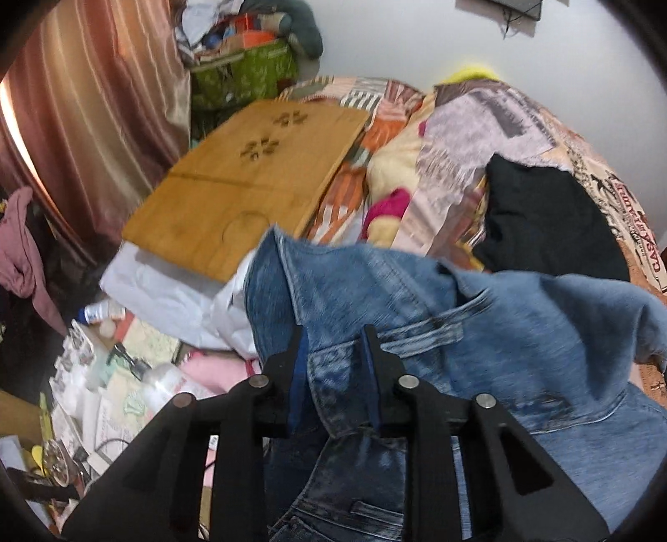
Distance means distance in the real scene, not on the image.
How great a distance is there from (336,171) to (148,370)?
41.4 centimetres

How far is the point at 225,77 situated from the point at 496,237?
4.389ft

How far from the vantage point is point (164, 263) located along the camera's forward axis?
40.1 cm

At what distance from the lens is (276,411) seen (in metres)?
0.069

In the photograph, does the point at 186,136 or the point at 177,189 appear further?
the point at 186,136

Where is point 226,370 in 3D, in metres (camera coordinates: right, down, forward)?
(-0.140, 0.131, 0.291)

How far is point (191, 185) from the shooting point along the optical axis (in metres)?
0.392

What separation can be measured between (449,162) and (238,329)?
40.1 cm

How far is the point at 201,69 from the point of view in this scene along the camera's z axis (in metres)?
0.876

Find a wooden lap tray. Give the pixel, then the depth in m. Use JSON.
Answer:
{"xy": [250, 175], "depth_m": 0.394}

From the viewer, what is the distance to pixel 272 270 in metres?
0.155

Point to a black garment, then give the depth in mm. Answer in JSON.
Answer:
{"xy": [550, 225], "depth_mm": 254}

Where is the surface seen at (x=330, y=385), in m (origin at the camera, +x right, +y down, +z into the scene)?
(-0.002, 0.057, 0.117)

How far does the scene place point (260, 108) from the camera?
21.86 inches

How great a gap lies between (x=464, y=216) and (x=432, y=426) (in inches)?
11.80

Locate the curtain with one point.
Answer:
(84, 125)

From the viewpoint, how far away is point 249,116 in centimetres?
53.2

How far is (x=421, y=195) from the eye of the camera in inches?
11.06

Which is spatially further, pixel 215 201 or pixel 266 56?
pixel 266 56

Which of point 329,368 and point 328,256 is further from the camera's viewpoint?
point 328,256
